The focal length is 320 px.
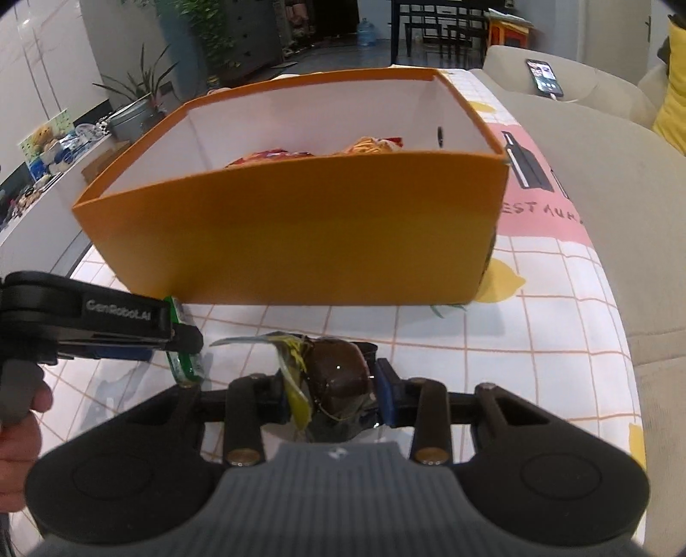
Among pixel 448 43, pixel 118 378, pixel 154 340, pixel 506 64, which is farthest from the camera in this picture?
pixel 448 43

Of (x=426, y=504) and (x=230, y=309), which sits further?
(x=230, y=309)

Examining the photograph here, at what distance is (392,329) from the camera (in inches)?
8.42

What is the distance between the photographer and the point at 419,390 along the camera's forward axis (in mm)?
94

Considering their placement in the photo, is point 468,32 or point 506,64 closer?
point 506,64

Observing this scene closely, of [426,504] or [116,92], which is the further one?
[116,92]

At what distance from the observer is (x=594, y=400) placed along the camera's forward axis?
0.500 ft

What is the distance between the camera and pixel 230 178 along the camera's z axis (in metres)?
0.153

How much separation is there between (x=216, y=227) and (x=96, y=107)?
2.121m

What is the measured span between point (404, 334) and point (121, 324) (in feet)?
0.549

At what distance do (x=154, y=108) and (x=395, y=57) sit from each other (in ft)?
7.618

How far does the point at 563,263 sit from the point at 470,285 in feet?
0.368

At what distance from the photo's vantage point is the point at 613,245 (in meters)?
0.244

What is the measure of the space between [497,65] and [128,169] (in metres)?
0.947

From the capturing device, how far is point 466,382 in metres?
0.181

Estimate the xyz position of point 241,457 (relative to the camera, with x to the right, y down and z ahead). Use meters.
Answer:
(-0.019, 0.034, 0.056)

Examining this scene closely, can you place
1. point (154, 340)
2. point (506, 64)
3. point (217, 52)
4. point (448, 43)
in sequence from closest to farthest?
point (154, 340)
point (506, 64)
point (217, 52)
point (448, 43)

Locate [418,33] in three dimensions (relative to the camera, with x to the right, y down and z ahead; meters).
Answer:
(1.075, -3.481, 3.243)

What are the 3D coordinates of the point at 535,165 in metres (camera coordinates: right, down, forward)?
(0.248, -0.156, 0.330)

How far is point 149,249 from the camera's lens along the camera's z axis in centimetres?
20.0

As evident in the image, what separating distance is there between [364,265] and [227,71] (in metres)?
3.111

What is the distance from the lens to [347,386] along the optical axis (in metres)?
0.118

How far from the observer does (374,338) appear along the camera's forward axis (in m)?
0.211
